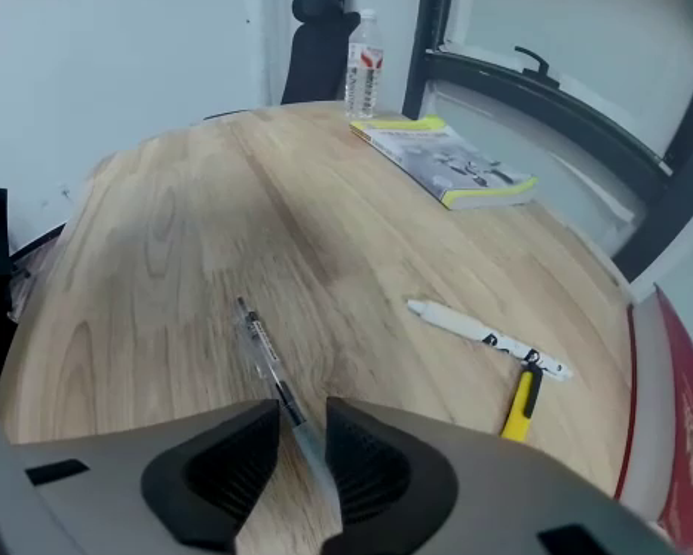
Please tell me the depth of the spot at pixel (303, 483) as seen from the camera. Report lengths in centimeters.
8.1 cm
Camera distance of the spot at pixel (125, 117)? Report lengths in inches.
27.0 in
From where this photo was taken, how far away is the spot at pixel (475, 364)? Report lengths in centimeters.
13.3 cm
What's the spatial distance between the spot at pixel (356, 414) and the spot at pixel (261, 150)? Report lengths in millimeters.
354 mm
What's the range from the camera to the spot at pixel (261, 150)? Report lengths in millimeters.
298 mm
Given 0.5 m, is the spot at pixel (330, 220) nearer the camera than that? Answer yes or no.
yes
